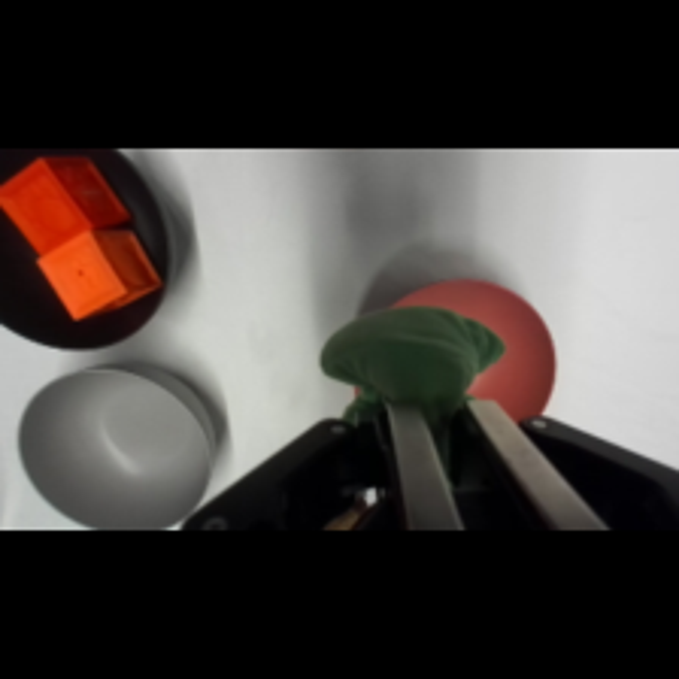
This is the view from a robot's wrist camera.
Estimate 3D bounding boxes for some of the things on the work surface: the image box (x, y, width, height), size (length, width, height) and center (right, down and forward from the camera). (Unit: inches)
- gray bowl: [18, 367, 197, 163]; [6.9, 6.5, 2.1]; [-8.2, 4.1, 14.3] in

